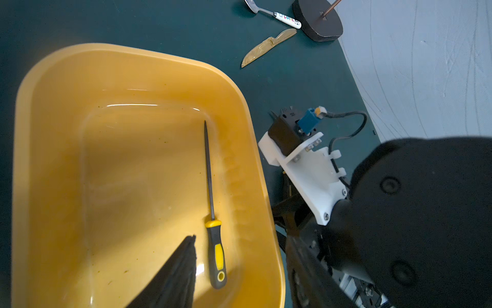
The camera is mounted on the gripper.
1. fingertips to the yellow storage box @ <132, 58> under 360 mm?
yep
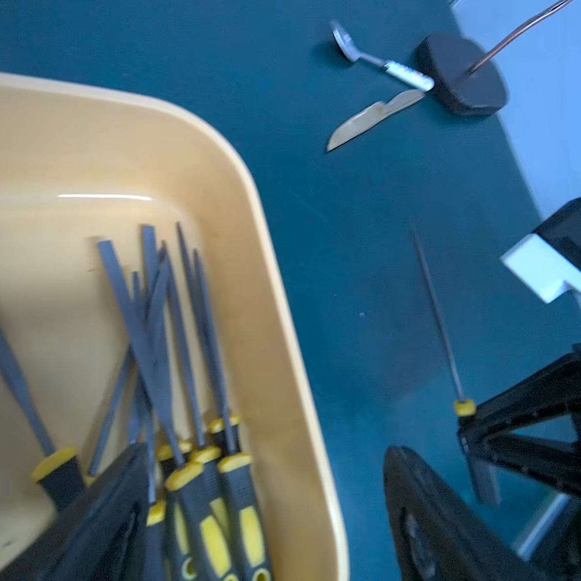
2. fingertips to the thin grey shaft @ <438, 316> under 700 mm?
yep
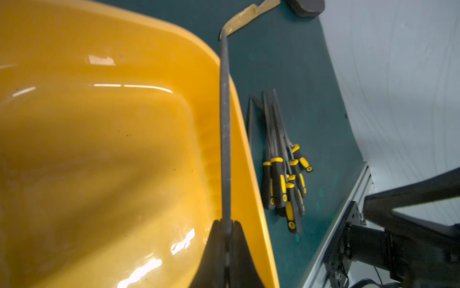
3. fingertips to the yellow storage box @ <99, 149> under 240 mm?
yep
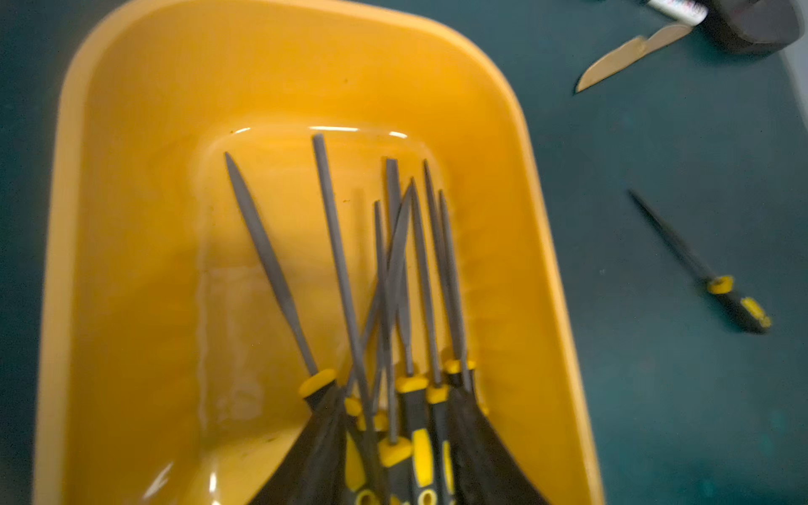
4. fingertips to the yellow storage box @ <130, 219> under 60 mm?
nope
